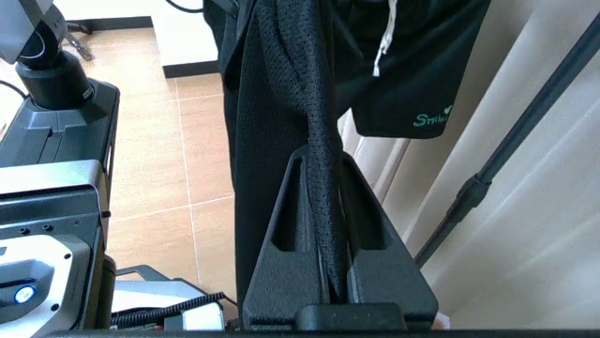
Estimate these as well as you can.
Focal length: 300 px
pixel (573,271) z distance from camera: 63.6 centimeters
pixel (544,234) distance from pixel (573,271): 8.7 centimeters
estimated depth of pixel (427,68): 61.6 centimeters
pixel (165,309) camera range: 80.7 centimeters
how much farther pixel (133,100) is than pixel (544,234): 107.6 centimeters
